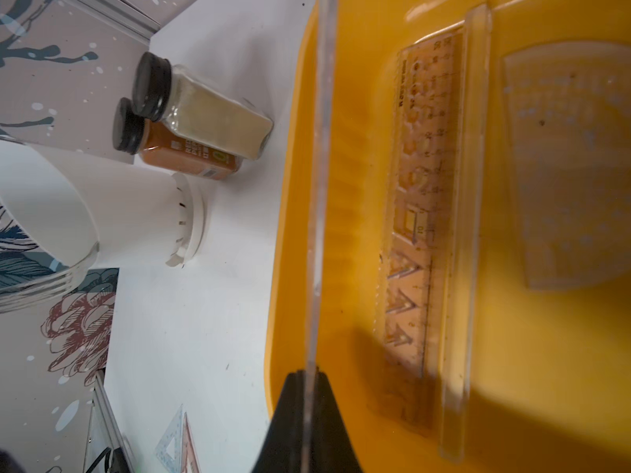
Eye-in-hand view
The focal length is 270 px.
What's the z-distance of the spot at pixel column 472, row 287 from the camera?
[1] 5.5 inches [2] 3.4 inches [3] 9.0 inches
1
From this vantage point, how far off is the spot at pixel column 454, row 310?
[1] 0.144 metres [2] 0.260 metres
1
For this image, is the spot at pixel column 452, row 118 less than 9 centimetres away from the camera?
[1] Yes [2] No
2
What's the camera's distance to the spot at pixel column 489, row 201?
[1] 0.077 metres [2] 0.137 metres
2
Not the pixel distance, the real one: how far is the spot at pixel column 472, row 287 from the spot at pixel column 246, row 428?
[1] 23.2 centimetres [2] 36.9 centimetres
1
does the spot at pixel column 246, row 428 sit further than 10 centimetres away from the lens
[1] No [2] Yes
2
